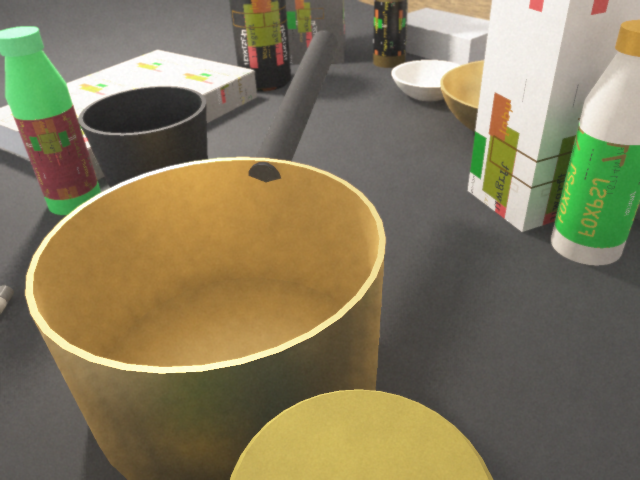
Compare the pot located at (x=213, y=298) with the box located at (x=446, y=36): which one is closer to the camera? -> the pot
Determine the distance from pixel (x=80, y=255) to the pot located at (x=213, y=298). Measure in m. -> 0.097m
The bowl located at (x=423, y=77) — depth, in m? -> 0.679m
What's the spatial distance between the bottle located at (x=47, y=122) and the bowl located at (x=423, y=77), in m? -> 0.431m
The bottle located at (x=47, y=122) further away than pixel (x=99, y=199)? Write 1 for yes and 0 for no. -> 1
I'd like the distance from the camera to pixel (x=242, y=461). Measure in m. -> 0.169m
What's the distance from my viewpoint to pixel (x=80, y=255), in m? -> 0.306m
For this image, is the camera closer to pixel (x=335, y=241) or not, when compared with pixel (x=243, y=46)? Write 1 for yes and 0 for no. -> 1
